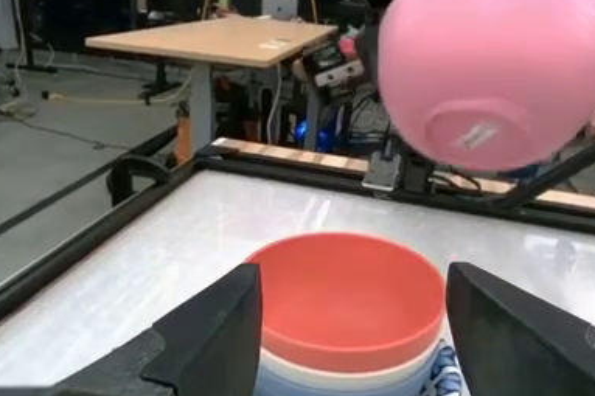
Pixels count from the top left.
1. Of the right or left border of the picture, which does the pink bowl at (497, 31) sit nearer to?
right
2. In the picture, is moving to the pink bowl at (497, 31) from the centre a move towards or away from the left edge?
away from
